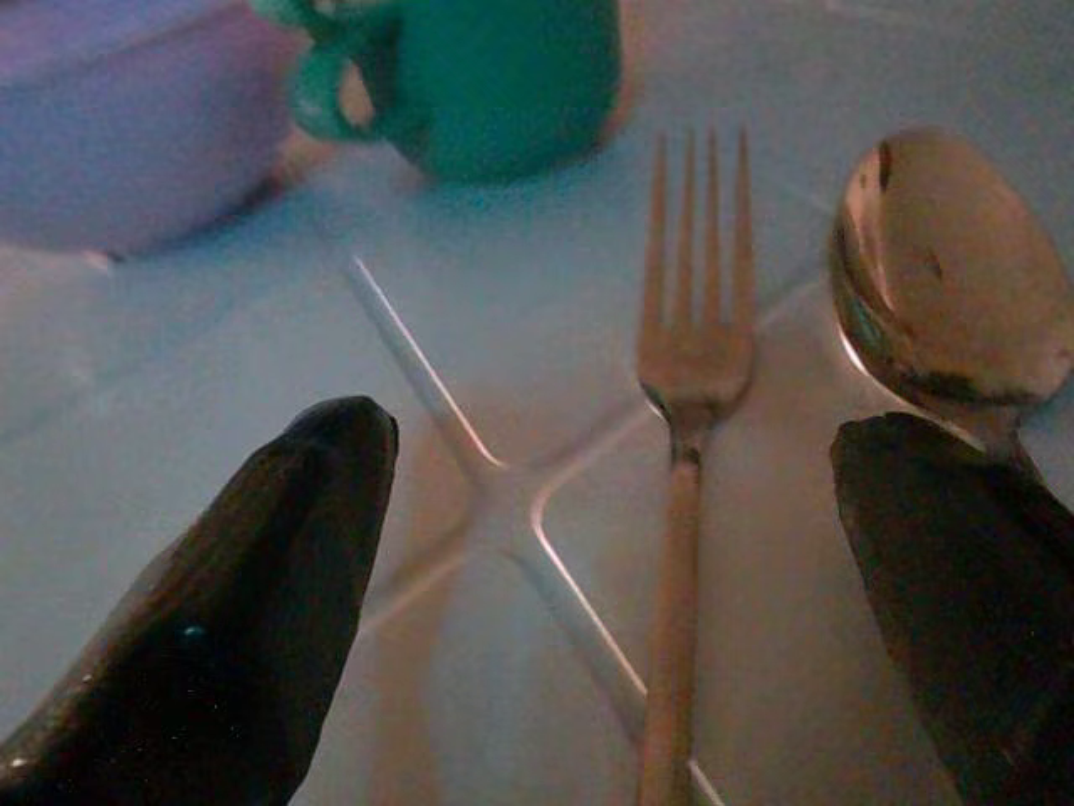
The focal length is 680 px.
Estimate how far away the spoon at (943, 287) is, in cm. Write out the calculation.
True size ~ 3.9 cm
Endpoints: (861, 359), (1031, 212)
Size in the image = sqrt((1031 - 861)**2 + (359 - 212)**2) = 225 px
Depth = focal length * true size / size in the image = 680 * 3.9 / 225 = 11.8 cm
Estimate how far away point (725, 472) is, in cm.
11.3
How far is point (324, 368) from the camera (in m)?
0.153
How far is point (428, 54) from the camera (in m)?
0.164
